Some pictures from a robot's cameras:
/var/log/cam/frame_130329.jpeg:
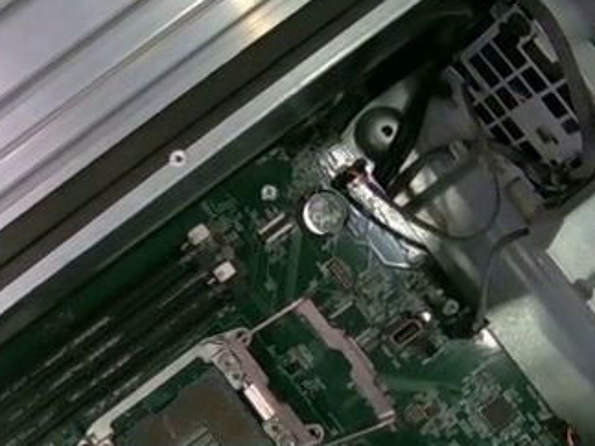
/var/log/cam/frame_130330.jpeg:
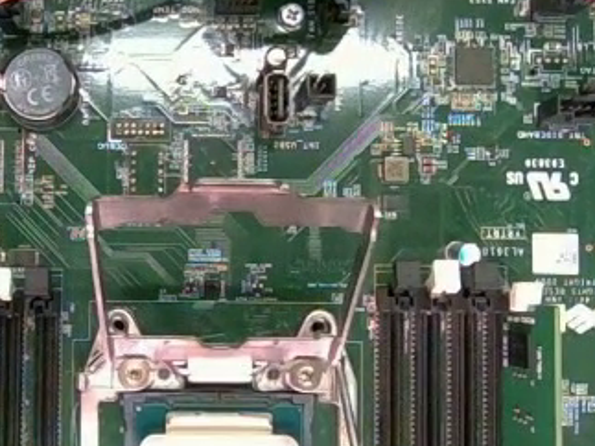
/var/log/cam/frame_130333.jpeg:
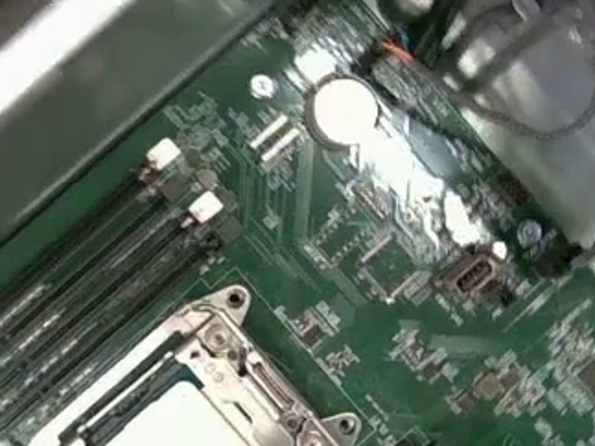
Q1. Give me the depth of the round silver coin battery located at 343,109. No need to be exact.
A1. The distance from the camera to the round silver coin battery located at 343,109 is 10 inches.

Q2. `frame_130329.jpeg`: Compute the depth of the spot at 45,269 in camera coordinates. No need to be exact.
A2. The spot at 45,269 lies at roughly 7 inches from the camera.

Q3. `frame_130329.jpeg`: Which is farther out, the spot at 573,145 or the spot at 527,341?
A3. As for the spot at 573,145 and the spot at 527,341, the farther away is the spot at 527,341.

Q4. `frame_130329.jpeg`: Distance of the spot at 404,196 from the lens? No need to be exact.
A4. Relative to the camera, the spot at 404,196 sits at a depth of 15 inches.

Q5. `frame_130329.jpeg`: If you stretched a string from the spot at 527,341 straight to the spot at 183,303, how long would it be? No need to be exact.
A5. From the spot at 527,341 to the spot at 183,303 it is 7 inches.

